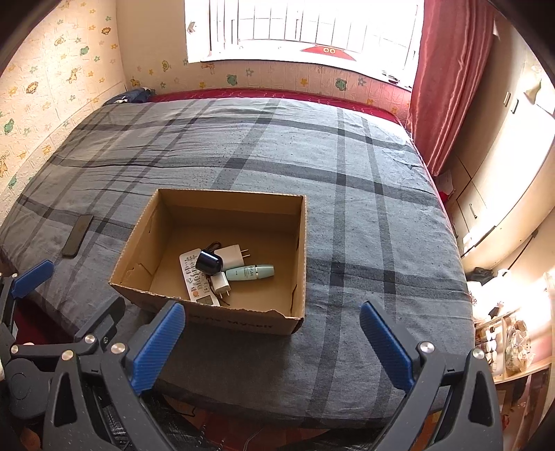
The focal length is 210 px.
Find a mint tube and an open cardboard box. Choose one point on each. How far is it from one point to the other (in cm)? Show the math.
Mint tube: at (250, 272), depth ≈ 37.6 cm
Open cardboard box: at (302, 250), depth ≈ 30.9 cm
Gap in the image plane ≈ 9.4 cm
Depth gap = 37.6 - 30.9 = 6.7 cm
Total distance = √(gap in the image plane² + depth gap²) = √(9.4² + 6.7²) = 11.5 cm
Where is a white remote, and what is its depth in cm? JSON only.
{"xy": [193, 281], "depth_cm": 36.7}
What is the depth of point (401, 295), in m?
0.37
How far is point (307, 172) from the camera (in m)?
0.58
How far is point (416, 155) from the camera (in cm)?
67.2
